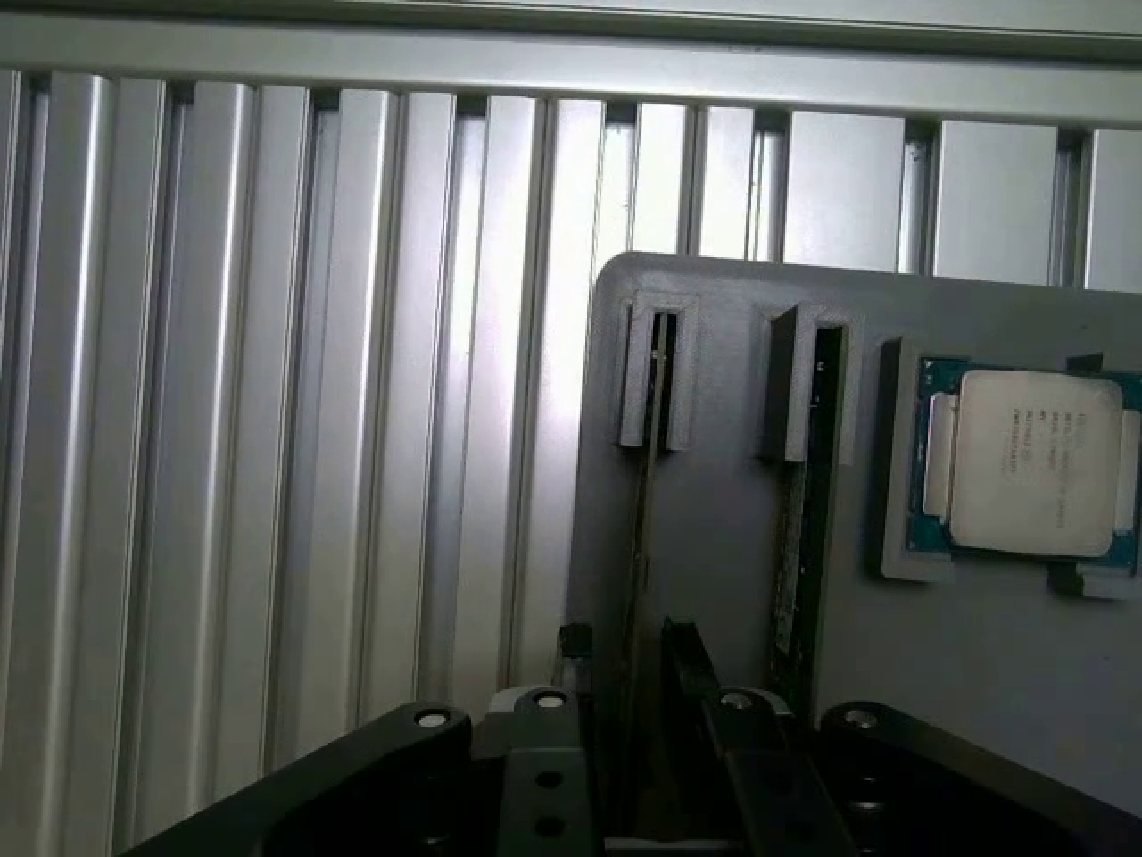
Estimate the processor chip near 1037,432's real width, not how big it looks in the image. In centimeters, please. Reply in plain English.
Around 3.8 centimetres, I'd say.
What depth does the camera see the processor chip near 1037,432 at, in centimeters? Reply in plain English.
It's roughly 16.1 centimetres from the lens.
